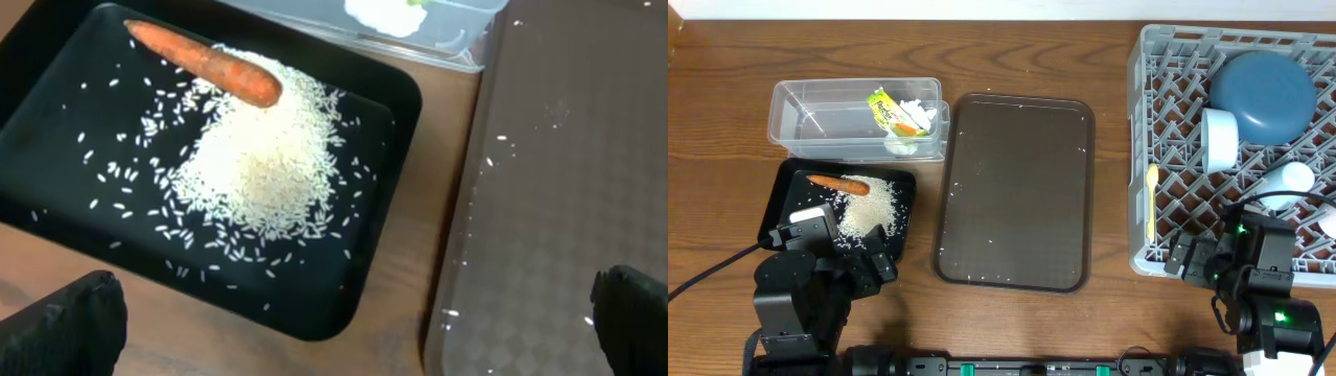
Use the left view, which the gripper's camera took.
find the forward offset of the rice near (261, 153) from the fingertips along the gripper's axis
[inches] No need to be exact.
9 inches
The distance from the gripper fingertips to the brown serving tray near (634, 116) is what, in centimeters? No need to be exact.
40 centimeters
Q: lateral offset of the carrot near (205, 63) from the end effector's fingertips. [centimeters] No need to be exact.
11 centimeters left
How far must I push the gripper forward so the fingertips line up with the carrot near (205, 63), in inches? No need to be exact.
10 inches
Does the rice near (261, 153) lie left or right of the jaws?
Left
